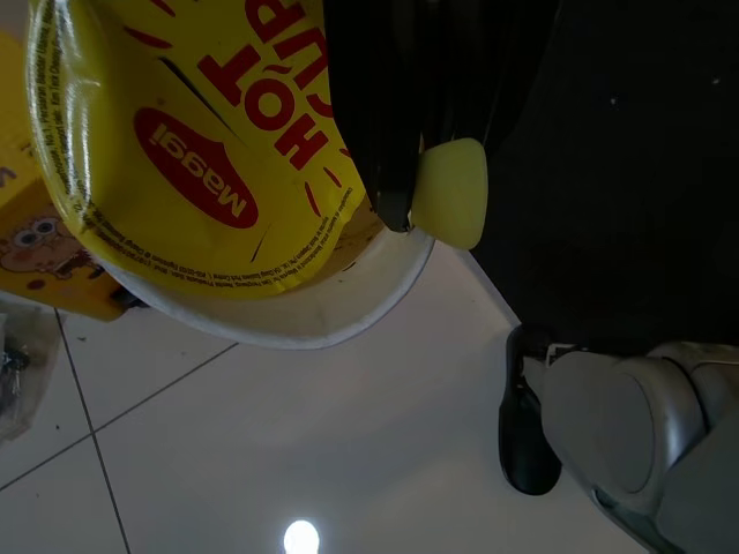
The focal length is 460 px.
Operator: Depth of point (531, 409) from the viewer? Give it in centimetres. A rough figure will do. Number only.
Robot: 53
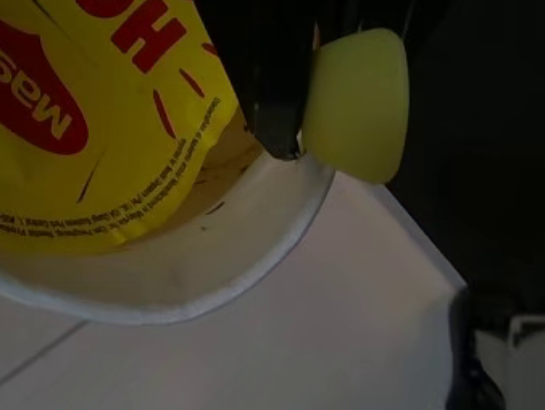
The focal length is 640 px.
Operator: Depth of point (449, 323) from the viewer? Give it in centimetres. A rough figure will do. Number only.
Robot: 59
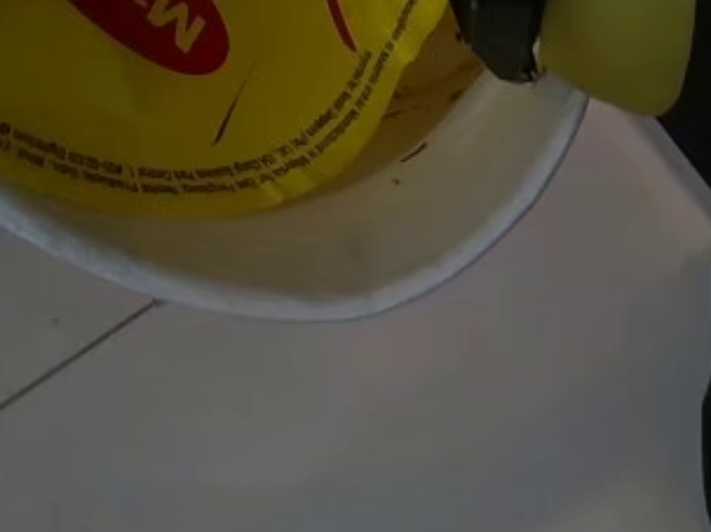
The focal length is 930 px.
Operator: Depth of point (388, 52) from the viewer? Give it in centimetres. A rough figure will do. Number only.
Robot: 14
